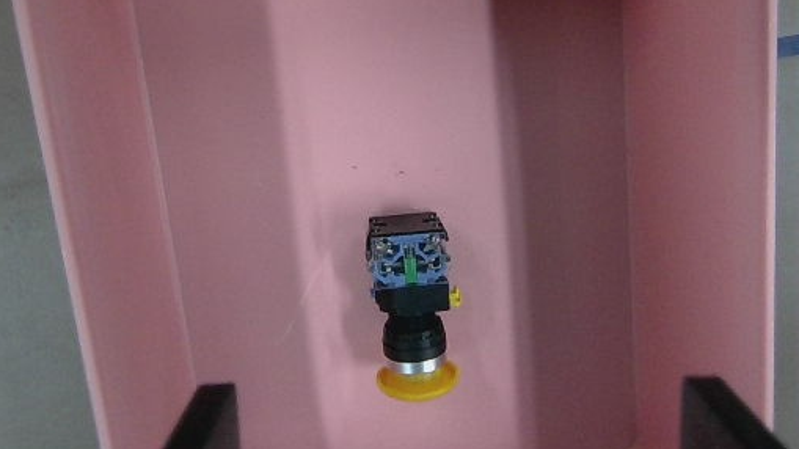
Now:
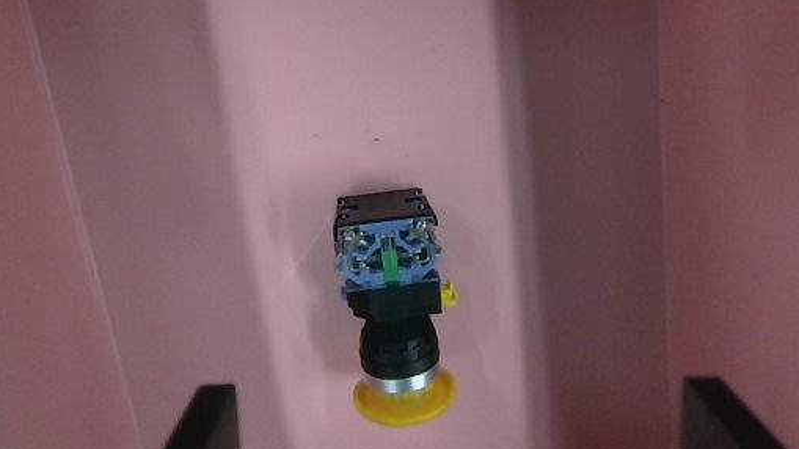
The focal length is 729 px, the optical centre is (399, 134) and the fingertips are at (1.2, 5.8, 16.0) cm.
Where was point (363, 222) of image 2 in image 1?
[390, 234]
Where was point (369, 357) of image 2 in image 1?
[391, 344]
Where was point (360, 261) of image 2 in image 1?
[387, 266]
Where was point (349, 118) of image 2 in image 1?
[381, 155]
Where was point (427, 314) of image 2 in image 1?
[438, 312]
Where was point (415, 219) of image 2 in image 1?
[431, 233]
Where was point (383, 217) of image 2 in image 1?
[406, 231]
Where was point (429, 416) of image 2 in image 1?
[438, 393]
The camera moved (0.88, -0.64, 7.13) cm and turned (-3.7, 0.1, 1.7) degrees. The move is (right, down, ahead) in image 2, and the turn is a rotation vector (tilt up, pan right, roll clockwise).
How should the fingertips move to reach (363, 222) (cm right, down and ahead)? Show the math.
Match in image 1: (390, 234)
Lens distortion: small
Without the rotation = (390, 234) rotated by (3.7, -0.1, -1.7) degrees = (391, 187)
Shift in y = 187 - 222 = -35 px
Pixels from centre = 187 - 134 = 53 px
Depth = (focal length * move down - pixels from centre * move ahead) / shift = (729 * (-0.64) - 53 * 7.13) / (-35) = (-466.56 - 377.89) / (-35) = -844.45 / (-35) = 24.1 cm
Right of the camera = (x - centre x) * depth / focal length = (363 - 399) * 24.1 / 729 = -1.2 cm
Down from the camera = (y - centre y) * depth / focal length = (222 - 134) * 24.1 / 729 = 2.9 cm
From the fingertips = (right, down, depth) - fingertips = (-1.2, 2.9, 24.1) - (1.2, 5.8, 16.0) = (-2.4, -2.9, 8.1) cm
Between the fingers? no
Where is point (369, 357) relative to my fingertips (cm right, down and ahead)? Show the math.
Match in image 1: (391, 344)
Lens distortion: small
Without the rotation = (391, 344) rotated by (3.7, -0.1, -1.7) degrees = (395, 294)
Shift in y = 294 - 357 = -63 px
Pixels from centre = 294 - 134 = 160 px
Depth = (focal length * move down - pixels from centre * move ahead) / shift = (729 * (-0.64) - 160 * 7.13) / (-63) = (-466.56 - 1140.8) / (-63) = -1607.36 / (-63) = 25.5 cm
Right of the camera = (x - centre x) * depth / focal length = (369 - 399) * 25.5 / 729 = -1.0 cm
Down from the camera = (y - centre y) * depth / focal length = (357 - 134) * 25.5 / 729 = 7.8 cm
From the fingertips = (right, down, depth) - fingertips = (-1.0, 7.8, 25.5) - (1.2, 5.8, 16.0) = (-2.2, 2.0, 9.5) cm
Between the fingers? no
